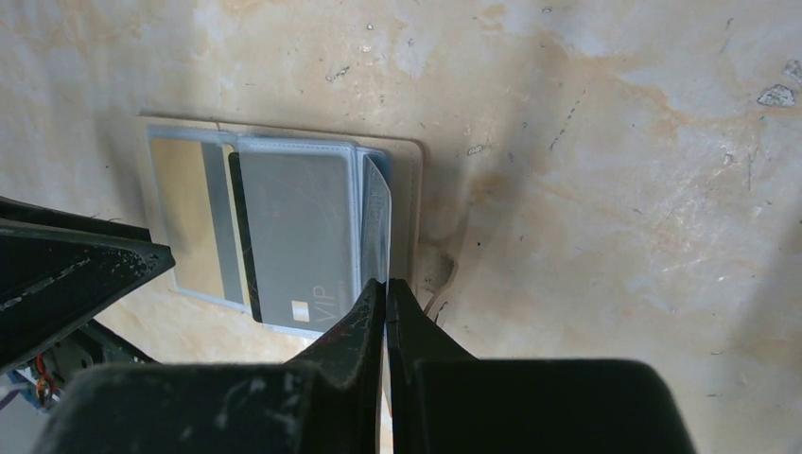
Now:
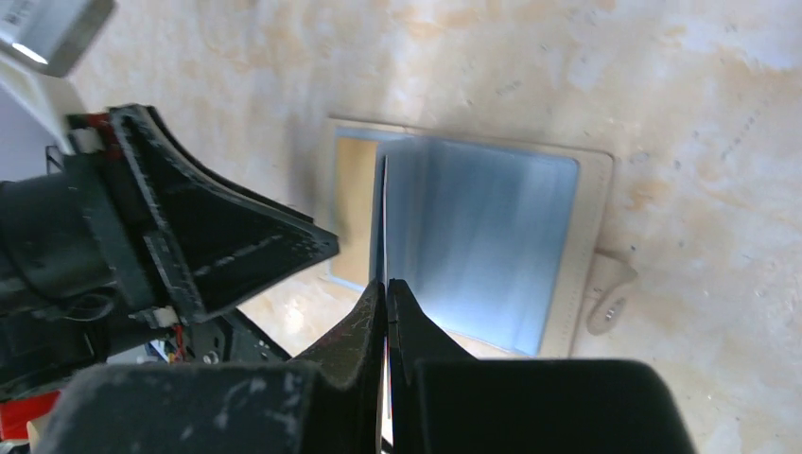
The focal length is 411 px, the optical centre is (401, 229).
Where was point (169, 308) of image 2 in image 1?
moved
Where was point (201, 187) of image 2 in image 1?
out of view
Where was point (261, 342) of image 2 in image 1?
[136, 359]
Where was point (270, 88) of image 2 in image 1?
[80, 73]
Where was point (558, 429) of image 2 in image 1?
on the gripper
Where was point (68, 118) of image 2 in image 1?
moved
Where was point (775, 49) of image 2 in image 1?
[587, 34]
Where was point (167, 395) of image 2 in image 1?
on the gripper
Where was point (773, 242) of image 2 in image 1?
[599, 233]
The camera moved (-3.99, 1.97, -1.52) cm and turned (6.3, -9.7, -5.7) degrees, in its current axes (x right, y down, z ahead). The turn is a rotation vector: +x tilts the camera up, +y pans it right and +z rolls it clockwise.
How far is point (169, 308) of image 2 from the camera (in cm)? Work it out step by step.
Match in image 1: it moved, so can't triangulate
Depth by eye ≈ 18.3 cm
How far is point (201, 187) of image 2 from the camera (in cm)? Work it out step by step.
Match in image 1: out of view, so can't triangulate
Depth by eye ≈ 18.7 cm
